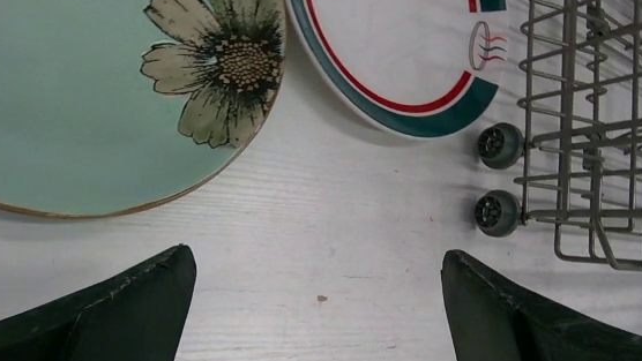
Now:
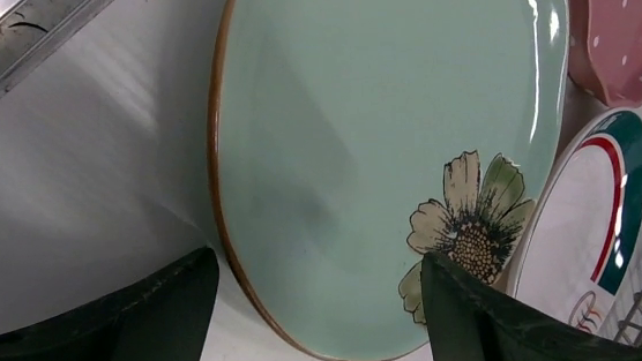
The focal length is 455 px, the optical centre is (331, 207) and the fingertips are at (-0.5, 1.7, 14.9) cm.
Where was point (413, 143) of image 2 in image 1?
[92, 11]
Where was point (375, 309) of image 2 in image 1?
[165, 157]
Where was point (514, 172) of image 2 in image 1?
out of view
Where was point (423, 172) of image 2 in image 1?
[126, 28]
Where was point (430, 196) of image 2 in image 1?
[150, 44]
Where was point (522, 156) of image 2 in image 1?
out of view
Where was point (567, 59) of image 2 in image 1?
out of view
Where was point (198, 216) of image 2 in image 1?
out of view
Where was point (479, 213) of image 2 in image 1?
[229, 27]
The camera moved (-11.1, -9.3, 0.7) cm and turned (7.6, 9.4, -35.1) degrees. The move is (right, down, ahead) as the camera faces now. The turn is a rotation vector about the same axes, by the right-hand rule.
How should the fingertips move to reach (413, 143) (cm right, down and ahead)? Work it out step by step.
Same point in image 1: (92, 11)
Lens distortion: small
With the camera's turn undone = (92, 11) rotated by (-7.6, -9.4, 35.1) degrees = (160, -58)
Disparity in x = 160 − 413 = -253 px
Pixels from centre = 160 − 331 = -171 px
Depth = (focal length × move right − pixels from centre × move ahead) ÷ disparity = (455 × (-11.1) − (-171) × 0.7) ÷ (-253) = (-5050.5 − (-119.7)) ÷ (-253) = -4930.8 ÷ (-253) = 19.5 cm
Right of the camera = (x − centre x) × depth ÷ focal length = (413 − 331) × 19.5 ÷ 455 = 3.5 cm
Down from the camera = (y − centre y) × depth ÷ focal length = (143 − 207) × 19.5 ÷ 455 = -2.7 cm
Offset = (right, down, depth) − fingertips = (3.5, -2.7, 19.5) − (-0.5, 1.7, 14.9) = (4.0, -4.4, 4.6) cm
Between the fingers? no
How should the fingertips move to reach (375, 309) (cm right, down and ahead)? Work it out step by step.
Same point in image 1: (165, 157)
Lens distortion: small
With the camera's turn undone = (165, 157) rotated by (-7.6, -9.4, 35.1) degrees = (129, 99)
Disparity in x = 129 − 375 = -246 px
Pixels from centre = 129 − 331 = -202 px
Depth = (focal length × move right − pixels from centre × move ahead) ÷ disparity = (455 × (-11.1) − (-202) × 0.7) ÷ (-246) = (-5050.5 − (-141.4)) ÷ (-246) = -4909.1 ÷ (-246) = 20.0 cm
Right of the camera = (x − centre x) × depth ÷ focal length = (375 − 331) × 20.0 ÷ 455 = 1.9 cm
Down from the camera = (y − centre y) × depth ÷ focal length = (309 − 207) × 20.0 ÷ 455 = 4.5 cm
Offset = (right, down, depth) − fingertips = (1.9, 4.5, 20.0) − (-0.5, 1.7, 14.9) = (2.4, 2.8, 5.1) cm
Between the fingers? no
